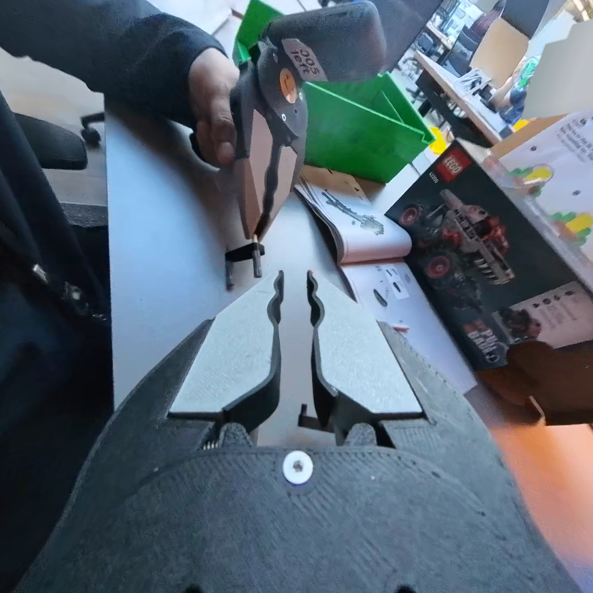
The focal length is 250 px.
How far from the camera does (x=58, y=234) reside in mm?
233

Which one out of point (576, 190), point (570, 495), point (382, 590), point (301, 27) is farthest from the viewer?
point (576, 190)

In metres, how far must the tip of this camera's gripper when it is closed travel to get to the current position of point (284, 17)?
0.225

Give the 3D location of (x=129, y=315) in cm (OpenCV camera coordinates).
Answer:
(-12.8, 1.5, 19.1)

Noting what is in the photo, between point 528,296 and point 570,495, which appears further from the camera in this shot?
point 570,495

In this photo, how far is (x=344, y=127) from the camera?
351 millimetres

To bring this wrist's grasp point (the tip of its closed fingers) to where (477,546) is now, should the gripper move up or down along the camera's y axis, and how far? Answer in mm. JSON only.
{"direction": "down", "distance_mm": 55}

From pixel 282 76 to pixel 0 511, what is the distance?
42.9 centimetres

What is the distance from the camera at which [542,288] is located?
0.846 ft

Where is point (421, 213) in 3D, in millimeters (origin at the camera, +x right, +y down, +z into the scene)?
(175, -117, 350)

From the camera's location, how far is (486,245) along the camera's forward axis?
29.2cm

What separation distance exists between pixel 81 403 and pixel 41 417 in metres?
0.032

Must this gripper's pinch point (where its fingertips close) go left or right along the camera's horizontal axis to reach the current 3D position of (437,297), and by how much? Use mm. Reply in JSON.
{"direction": "right", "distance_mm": 199}

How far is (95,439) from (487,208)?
489 mm

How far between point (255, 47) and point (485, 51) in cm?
226.9

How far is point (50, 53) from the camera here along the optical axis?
10.07 inches

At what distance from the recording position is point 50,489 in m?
0.218

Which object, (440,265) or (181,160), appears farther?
(440,265)

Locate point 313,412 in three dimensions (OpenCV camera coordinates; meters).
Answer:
(0.014, 0.099, 0.212)

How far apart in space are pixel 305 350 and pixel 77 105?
175.3 centimetres

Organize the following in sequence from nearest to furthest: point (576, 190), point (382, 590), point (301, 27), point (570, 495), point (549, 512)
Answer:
1. point (382, 590)
2. point (301, 27)
3. point (549, 512)
4. point (570, 495)
5. point (576, 190)

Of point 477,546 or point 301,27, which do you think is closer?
point 477,546

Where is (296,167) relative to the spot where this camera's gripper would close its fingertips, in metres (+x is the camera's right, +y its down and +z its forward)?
(0.000, -0.117, 0.101)

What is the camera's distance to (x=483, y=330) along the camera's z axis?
1.015 ft

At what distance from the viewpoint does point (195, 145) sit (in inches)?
10.94

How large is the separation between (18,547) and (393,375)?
0.337 metres

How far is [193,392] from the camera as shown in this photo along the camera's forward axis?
2.69 inches
